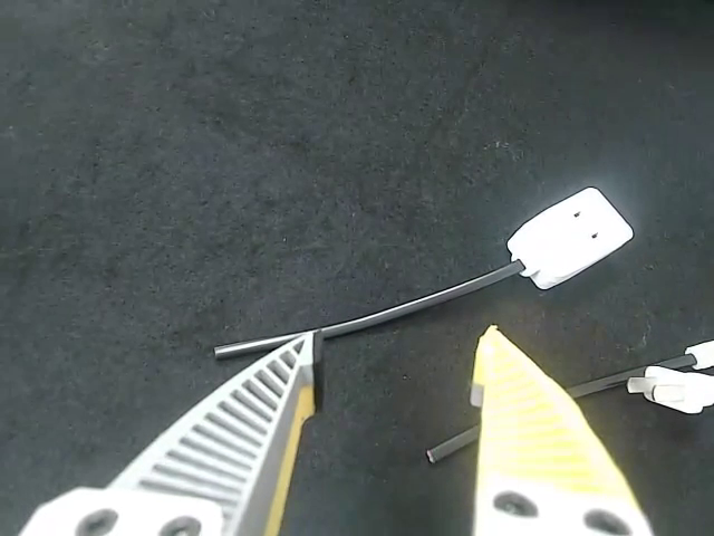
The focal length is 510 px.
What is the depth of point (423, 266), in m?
0.22
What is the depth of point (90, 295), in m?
0.19
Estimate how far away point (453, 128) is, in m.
0.26
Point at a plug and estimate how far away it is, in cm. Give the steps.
Pixel: (581, 229)
Opposite edges: (550, 208), (586, 267)
Span in the image = sqrt((586 - 550)**2 + (267 - 208)**2) = 69 px
Real span ~ 2.9 cm
Distance from the camera = focal length * real span / span in the image = 510 * 2.9 / 69 = 21.4 cm
